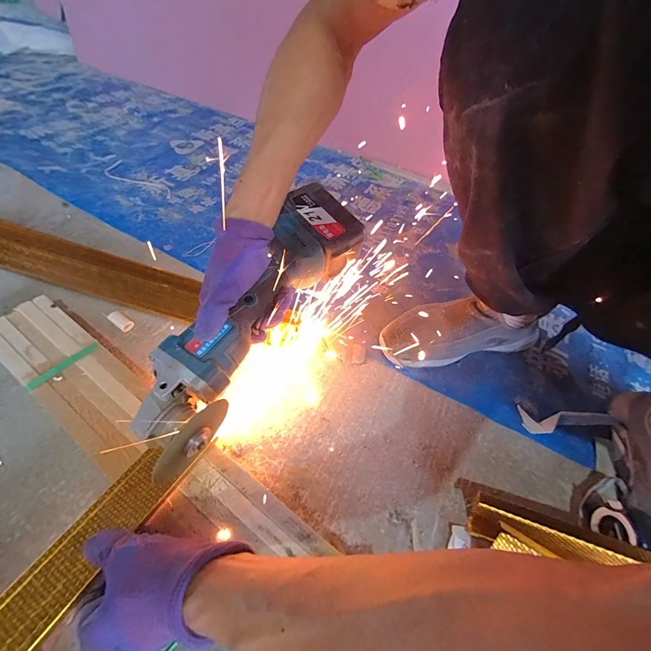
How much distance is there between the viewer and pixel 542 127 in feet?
0.624

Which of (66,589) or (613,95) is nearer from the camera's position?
(613,95)

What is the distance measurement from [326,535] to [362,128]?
36.24 inches

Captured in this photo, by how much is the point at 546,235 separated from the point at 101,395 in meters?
0.493

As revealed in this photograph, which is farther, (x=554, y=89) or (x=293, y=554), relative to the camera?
(x=293, y=554)

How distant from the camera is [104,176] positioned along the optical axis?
29.50 inches

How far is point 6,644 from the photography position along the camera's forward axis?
228 millimetres

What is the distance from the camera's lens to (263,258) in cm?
36.4

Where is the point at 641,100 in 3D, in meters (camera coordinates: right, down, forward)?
(0.155, -0.110, 0.154)

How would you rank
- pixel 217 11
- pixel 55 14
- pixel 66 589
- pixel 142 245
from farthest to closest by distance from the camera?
pixel 55 14 > pixel 217 11 > pixel 142 245 > pixel 66 589

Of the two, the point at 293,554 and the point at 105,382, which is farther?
the point at 105,382

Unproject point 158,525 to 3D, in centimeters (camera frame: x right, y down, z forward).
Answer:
(-15.7, 18.8, 29.5)

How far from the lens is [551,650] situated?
4.24 inches

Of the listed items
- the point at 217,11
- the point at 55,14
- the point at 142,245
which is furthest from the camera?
the point at 55,14

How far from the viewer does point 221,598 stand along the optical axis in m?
0.183

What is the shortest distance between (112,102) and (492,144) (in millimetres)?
1363

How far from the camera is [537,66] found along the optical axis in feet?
0.534

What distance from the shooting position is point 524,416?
447 mm

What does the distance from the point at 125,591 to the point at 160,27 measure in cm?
173.6

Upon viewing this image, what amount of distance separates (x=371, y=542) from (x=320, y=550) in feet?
0.228

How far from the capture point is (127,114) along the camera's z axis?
1.002 meters

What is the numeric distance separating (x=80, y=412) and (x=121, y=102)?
119.1 centimetres

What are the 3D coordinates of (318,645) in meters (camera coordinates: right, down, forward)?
(-0.003, 0.149, 0.146)
